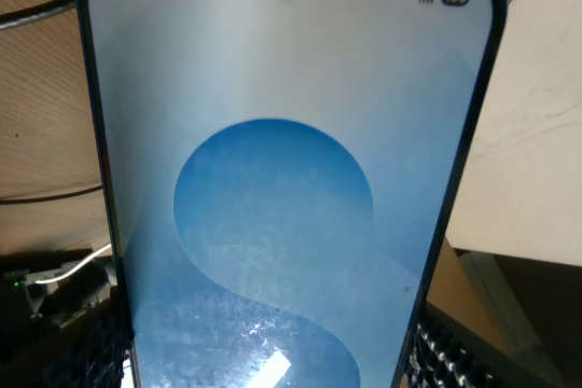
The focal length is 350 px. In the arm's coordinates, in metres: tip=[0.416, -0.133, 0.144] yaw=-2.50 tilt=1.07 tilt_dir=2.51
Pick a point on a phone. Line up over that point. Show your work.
Phone: at (286, 109)
Going straight down, the gripper lands at: (265, 318)
Gap right in the image: about 0.024 m
Gap up in the image: about 0.033 m
Image right, in the arm's axes = (cos(yaw), sin(yaw)) = (cos(-2.50), sin(-2.50)) = (-0.801, -0.598)
Image up, in the arm's axes = (-sin(yaw), cos(yaw)) = (0.598, -0.801)
Move = gap right * image right + gap up * image up = 0.024 * (-0.801, -0.598) + 0.033 * (0.598, -0.801) = (0.001, -0.041) m
New position = tip + move = (0.416, -0.133) + (0.001, -0.041) = (0.417, -0.174) m
Length of the move = sqrt(0.001^2 + (-0.041)^2) = 0.041 m
Lined up already (within 0.02 m)? 0.041 >= 0.02, so no
